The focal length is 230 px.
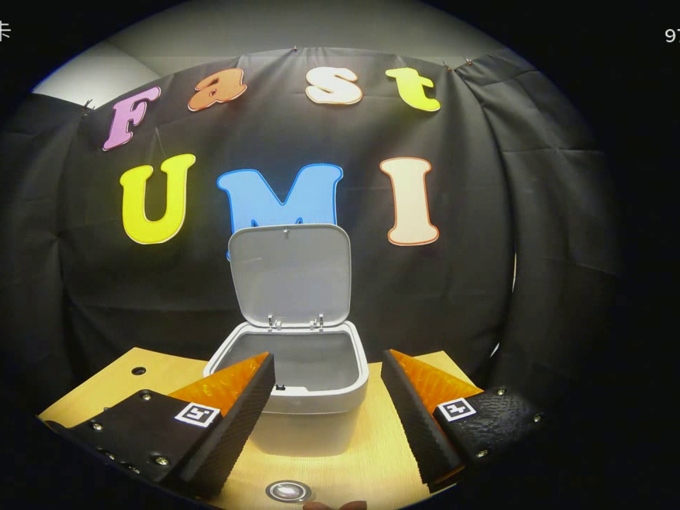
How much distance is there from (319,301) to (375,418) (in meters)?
0.345

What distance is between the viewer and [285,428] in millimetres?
204

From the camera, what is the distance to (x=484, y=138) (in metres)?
0.609

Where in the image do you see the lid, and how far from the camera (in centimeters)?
[290,276], 35.0 centimeters

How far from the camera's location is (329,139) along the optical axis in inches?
22.87

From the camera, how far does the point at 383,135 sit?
1.975 feet

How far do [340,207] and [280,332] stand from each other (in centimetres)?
40.5

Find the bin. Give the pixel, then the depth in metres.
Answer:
(304,397), 0.191 metres

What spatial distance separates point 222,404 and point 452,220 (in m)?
0.738

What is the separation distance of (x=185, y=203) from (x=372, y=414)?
0.797 m

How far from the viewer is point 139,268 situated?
0.519 m

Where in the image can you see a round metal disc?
[288, 490]

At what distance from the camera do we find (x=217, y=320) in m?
0.582

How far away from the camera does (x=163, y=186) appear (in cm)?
50.2

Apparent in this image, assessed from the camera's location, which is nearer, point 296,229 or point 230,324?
point 296,229

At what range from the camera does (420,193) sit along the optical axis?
633 mm

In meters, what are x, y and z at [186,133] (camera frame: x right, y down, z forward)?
(-0.480, -0.447, 0.494)

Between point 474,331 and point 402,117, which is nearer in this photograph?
point 402,117

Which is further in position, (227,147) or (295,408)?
(227,147)

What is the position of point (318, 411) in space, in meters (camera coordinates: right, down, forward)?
(-0.022, 0.199, 0.197)
